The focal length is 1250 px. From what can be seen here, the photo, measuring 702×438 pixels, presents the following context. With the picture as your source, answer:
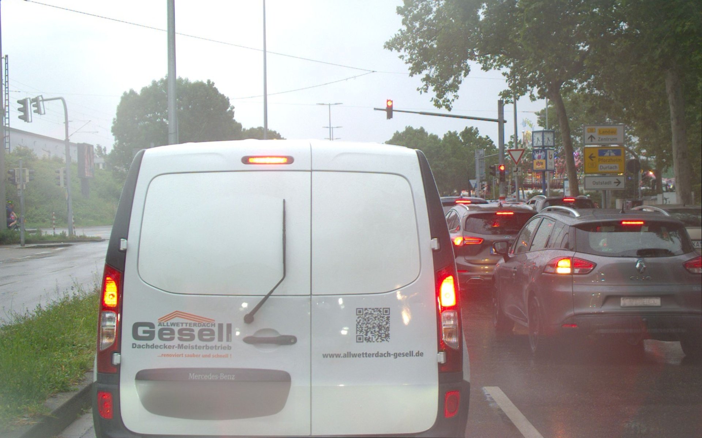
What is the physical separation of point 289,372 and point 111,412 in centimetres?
82

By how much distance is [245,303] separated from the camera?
18.0 feet

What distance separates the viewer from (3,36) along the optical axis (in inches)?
2068

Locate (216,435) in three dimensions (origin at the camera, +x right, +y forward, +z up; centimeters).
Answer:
(-57, 544, -96)

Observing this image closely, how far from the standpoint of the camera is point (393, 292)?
552 centimetres

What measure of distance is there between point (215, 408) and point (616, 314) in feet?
21.7

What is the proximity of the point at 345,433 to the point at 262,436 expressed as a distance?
363 millimetres

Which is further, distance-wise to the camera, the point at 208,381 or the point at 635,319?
the point at 635,319

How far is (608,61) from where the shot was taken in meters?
38.4

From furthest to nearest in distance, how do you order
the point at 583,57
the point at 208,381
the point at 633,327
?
1. the point at 583,57
2. the point at 633,327
3. the point at 208,381

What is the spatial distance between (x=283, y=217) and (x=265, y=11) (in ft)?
2.95

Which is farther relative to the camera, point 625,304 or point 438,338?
point 625,304

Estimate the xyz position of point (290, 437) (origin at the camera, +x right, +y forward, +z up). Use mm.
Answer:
(-253, 5451, -963)

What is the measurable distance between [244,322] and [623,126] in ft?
129

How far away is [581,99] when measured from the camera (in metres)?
43.6

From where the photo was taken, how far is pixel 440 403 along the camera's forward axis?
18.0ft

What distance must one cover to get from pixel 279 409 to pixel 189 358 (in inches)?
17.8

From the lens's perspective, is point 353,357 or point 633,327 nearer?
point 353,357

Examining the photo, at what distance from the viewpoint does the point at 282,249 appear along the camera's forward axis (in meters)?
5.48

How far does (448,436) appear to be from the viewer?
5.47 metres

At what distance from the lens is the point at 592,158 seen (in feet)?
142

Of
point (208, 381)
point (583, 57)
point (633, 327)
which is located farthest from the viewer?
point (583, 57)

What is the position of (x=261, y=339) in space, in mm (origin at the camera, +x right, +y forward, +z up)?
(-380, 5480, -543)
